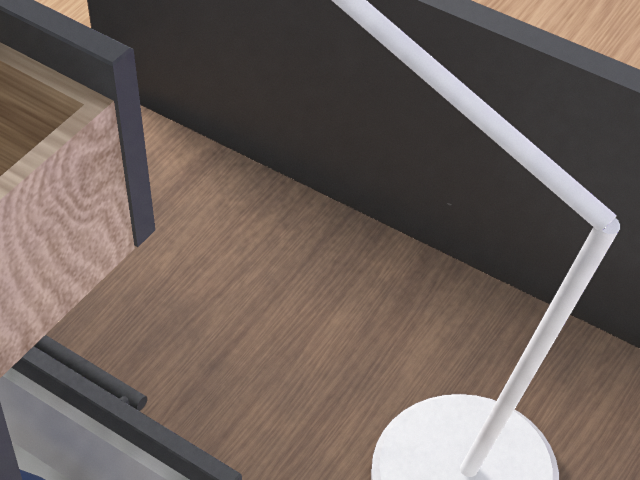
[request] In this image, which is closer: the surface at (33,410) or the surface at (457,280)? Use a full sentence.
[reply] The surface at (33,410) and the surface at (457,280) differ in depth, and the closer of them is the surface at (33,410).
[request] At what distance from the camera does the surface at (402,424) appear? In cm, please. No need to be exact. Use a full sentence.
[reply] The range from the camera to the surface at (402,424) is 98 cm.
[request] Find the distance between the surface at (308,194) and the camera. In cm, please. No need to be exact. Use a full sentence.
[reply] The distance between the lens and the surface at (308,194) is 115 cm.
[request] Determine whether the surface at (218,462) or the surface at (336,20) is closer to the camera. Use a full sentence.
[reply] Between the surface at (218,462) and the surface at (336,20), the one closer to the camera is the surface at (218,462).
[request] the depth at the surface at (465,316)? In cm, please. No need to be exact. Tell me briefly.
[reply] The surface at (465,316) sits 107 cm from the camera.
